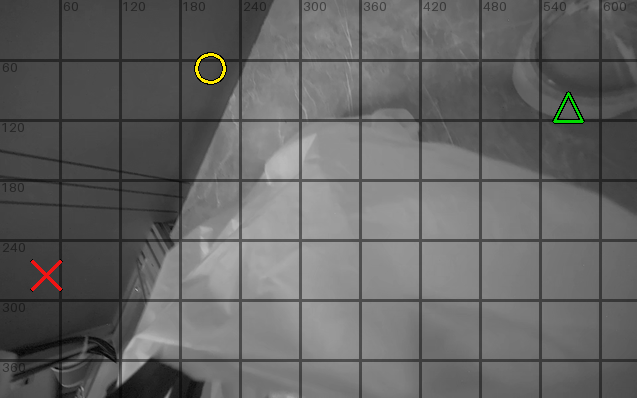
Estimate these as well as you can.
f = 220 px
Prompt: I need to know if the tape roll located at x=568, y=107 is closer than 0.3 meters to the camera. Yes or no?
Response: yes

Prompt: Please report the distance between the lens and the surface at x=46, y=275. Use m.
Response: 0.397

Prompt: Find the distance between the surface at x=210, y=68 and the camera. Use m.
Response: 0.419

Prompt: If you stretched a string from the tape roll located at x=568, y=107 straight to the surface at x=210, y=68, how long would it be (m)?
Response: 0.484

